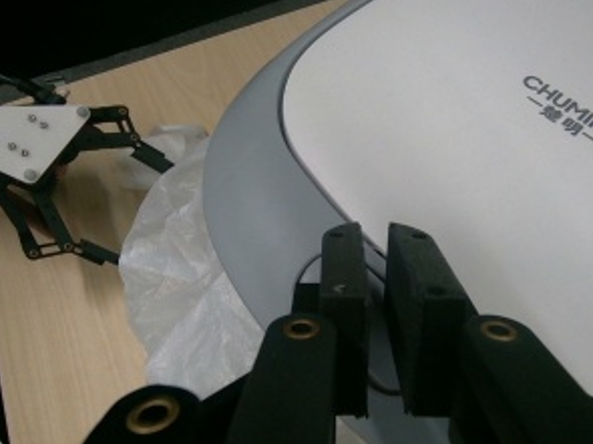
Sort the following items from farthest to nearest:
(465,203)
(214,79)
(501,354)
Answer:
(214,79) > (465,203) > (501,354)

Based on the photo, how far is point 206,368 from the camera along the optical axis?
0.123 m

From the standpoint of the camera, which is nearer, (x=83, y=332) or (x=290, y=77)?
(x=290, y=77)

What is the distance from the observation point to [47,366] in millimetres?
361

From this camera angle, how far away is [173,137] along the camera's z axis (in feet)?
1.439

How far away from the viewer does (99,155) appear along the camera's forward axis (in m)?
0.453

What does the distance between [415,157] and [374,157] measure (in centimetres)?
1.5

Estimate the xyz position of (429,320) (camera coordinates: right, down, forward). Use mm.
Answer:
(21, 16, 68)

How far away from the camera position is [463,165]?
110 mm

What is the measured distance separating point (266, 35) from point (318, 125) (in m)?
0.434

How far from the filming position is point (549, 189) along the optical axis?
10.1 centimetres

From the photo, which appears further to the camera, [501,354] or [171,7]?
[171,7]

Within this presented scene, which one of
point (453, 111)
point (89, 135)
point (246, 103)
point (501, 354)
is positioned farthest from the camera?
point (89, 135)

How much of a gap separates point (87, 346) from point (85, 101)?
26.9cm

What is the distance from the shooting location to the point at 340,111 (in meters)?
0.141

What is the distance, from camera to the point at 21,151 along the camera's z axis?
11.45 inches

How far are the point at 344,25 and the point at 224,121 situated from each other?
0.189 feet

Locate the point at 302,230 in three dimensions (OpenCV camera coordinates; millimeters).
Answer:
(2, 2, 124)

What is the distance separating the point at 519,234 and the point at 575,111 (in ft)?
0.213

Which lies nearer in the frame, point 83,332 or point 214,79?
point 83,332

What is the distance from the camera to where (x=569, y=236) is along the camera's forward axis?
3.67 inches

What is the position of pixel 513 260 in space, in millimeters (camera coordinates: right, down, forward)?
(47, 8, 92)

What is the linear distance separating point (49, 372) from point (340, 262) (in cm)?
36.1
